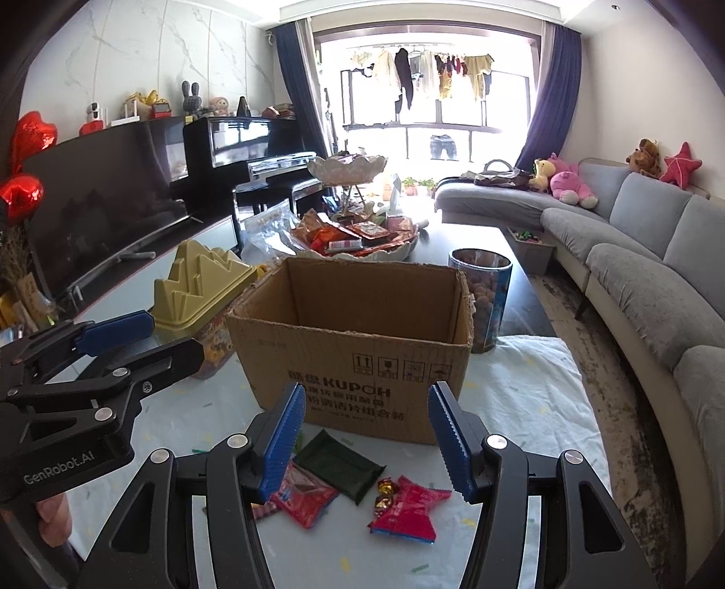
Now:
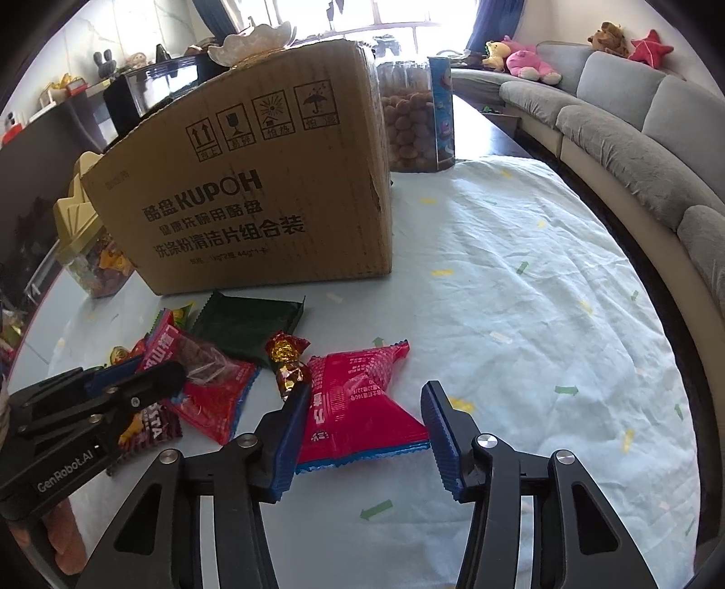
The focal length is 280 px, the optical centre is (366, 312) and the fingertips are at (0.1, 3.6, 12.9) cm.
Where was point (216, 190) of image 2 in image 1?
[358, 388]
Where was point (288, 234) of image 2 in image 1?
[393, 419]
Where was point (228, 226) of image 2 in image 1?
[354, 404]
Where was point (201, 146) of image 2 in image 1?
[359, 366]
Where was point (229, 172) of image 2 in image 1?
[372, 384]
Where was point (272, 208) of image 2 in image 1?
[390, 407]
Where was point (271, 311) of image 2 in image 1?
[363, 464]
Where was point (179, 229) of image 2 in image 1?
[314, 391]
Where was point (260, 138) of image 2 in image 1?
[400, 378]
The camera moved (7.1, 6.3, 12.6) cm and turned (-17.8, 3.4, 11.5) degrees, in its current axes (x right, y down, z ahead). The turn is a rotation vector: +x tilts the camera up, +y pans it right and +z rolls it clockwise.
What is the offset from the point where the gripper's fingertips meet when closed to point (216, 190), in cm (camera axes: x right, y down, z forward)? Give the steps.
Match in image 1: (358, 388)
Lens distortion: too large to triangulate
Depth by eye ≈ 13.5 cm
Right of the camera ≈ -8.7 cm
Down from the camera ≈ -7.1 cm
From the fingertips = (right, down, depth) - fingertips = (-8.7, -7.1, 13.5) - (0.1, 3.6, 12.9) = (-8.8, -10.7, 0.6) cm
Is that point where the fingertips would close? no
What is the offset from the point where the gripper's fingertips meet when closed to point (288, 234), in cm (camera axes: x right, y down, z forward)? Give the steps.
Match in image 1: (393, 419)
Lens distortion: too large to triangulate
Depth by eye ≈ 16.3 cm
Right of the camera ≈ -4.8 cm
Down from the camera ≈ -4.8 cm
From the fingertips = (right, down, depth) - fingertips = (-4.8, -4.8, 16.3) - (0.1, 3.6, 12.9) = (-4.9, -8.4, 3.4) cm
Is that point where the fingertips would close? no
